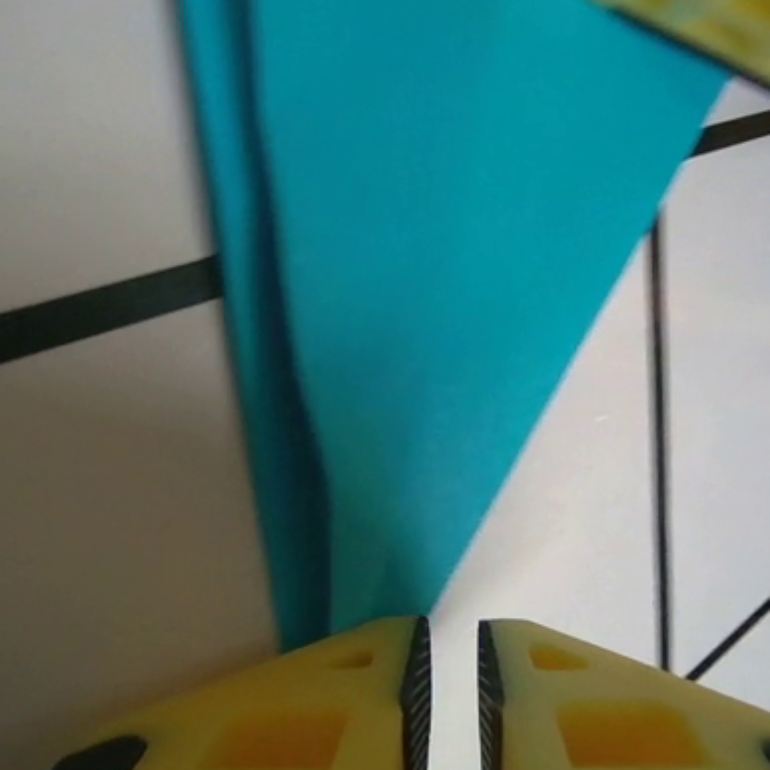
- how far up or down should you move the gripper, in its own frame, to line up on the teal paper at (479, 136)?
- up 5.7 centimetres
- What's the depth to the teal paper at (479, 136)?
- 8.5 centimetres
